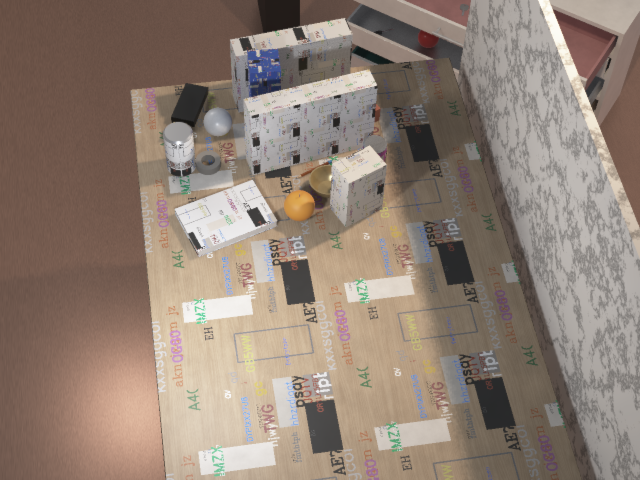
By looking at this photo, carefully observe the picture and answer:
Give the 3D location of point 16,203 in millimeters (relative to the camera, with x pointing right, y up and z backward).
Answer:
(-983, 118, -3794)

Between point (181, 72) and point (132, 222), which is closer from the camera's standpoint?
point (132, 222)

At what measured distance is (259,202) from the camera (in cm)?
261.7

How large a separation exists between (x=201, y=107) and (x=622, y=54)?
5.276 ft

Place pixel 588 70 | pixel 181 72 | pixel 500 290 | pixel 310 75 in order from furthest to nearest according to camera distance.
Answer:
pixel 181 72 → pixel 588 70 → pixel 310 75 → pixel 500 290

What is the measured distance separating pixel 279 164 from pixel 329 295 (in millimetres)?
366

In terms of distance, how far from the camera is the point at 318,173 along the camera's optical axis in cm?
267.0

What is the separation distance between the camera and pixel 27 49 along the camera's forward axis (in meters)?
4.205

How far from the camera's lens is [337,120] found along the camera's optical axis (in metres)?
2.635

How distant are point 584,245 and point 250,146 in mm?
807

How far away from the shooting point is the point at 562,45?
7.299ft

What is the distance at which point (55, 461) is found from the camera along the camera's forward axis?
3265 mm

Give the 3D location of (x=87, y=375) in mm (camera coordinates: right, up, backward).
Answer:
(-680, -397, -3427)

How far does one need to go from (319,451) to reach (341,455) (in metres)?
0.044

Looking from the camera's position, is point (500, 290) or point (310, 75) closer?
point (500, 290)

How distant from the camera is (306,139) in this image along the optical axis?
8.696 feet

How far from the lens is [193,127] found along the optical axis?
9.090ft
